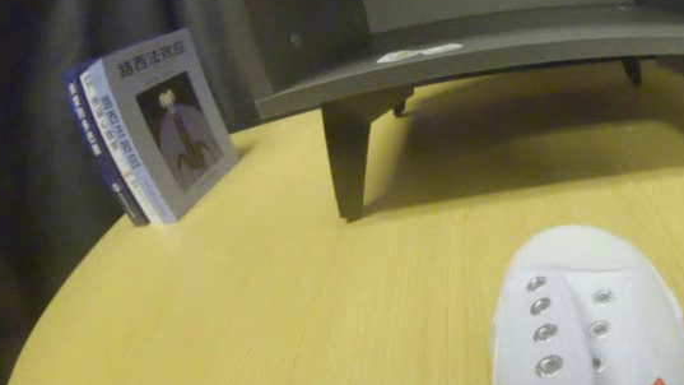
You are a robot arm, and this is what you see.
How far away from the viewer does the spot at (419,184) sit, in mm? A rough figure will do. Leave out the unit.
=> 352
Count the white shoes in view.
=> One shoe
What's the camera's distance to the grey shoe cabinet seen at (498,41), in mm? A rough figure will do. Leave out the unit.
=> 238
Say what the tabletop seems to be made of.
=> The tabletop seems to be made of light-coloured wood.
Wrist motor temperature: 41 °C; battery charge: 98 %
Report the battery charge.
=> The battery charge is 98 %.
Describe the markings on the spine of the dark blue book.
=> White printed characters
